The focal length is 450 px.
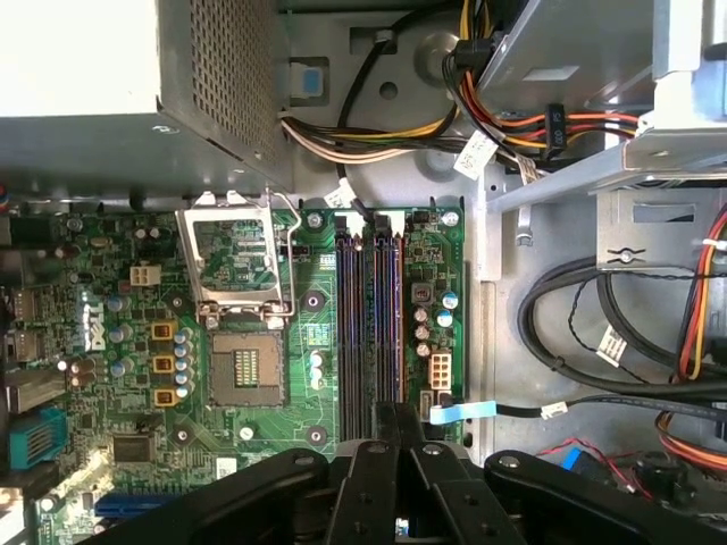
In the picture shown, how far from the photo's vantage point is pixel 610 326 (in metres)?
0.25

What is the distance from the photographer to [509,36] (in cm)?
15.3

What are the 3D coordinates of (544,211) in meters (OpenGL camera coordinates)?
(0.100, 0.037, -0.249)

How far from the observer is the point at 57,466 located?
25.3 centimetres

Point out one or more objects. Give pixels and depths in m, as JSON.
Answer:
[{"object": "open processor socket", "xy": [241, 369], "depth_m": 0.247}]

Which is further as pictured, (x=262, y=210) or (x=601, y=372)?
(x=601, y=372)

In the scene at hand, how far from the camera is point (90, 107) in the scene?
3.88 inches

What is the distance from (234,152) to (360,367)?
134 millimetres

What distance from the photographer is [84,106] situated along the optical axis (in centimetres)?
9.9

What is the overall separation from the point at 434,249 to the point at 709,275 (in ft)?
0.40

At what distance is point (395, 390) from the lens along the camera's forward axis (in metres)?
0.24

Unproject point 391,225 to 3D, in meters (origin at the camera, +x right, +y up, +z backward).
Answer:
(0.013, 0.026, -0.226)

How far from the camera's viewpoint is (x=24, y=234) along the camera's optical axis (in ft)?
0.74

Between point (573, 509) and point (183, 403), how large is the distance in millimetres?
216

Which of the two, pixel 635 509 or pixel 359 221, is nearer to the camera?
pixel 635 509

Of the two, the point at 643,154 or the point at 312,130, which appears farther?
the point at 312,130

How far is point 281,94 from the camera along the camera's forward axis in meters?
0.23

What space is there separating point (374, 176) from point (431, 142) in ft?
0.12
